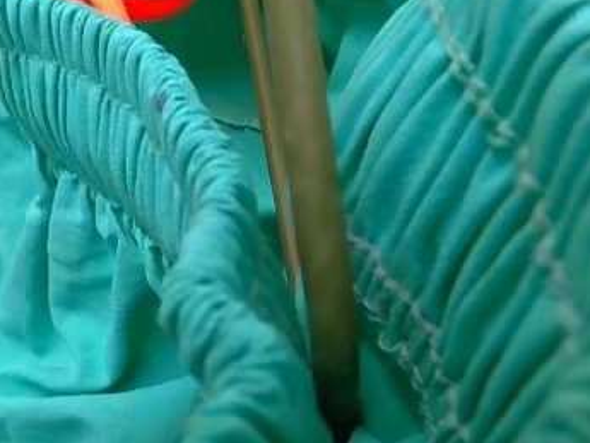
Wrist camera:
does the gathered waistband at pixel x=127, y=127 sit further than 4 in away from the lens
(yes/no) No.
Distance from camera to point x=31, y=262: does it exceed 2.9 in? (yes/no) Yes.
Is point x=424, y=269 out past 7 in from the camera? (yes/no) No.
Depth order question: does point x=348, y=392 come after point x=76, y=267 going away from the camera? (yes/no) No.
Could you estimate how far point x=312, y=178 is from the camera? Approx. 3.1 in.
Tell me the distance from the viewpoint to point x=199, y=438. Approx. 2.5 in.
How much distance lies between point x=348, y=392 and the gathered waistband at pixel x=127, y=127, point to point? Approx. 1.6 in.
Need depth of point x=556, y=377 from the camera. Approx. 2.8 in.
